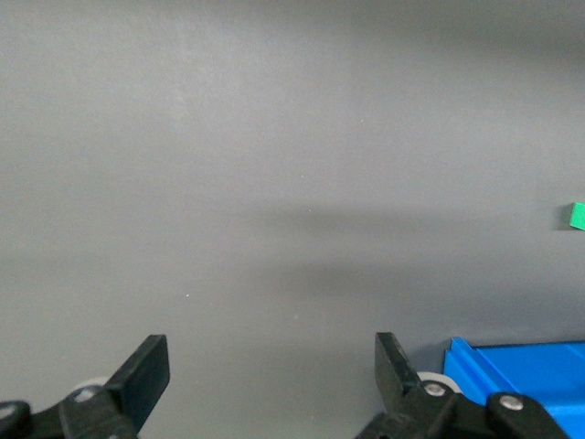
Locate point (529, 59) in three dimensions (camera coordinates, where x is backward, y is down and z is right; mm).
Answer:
(-452, -210, 301)

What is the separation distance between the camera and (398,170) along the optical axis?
47.8 cm

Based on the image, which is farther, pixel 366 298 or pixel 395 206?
pixel 366 298

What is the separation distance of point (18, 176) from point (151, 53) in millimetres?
232

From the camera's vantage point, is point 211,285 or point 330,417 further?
point 330,417

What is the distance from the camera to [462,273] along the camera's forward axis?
522mm

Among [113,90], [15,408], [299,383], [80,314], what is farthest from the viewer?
[299,383]

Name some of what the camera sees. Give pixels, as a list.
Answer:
- green cube (575, 217)

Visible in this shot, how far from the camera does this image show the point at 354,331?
535mm

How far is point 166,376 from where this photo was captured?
0.149 meters

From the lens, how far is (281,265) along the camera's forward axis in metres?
0.502

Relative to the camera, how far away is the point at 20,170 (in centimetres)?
44.7

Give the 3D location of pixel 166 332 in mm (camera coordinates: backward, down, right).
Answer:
(-518, 160, -189)

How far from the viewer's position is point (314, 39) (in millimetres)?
431

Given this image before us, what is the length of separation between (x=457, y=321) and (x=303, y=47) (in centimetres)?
45.2

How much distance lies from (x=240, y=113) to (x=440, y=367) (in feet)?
1.596

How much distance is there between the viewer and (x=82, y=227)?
0.471 m

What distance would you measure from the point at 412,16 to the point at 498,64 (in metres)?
0.129
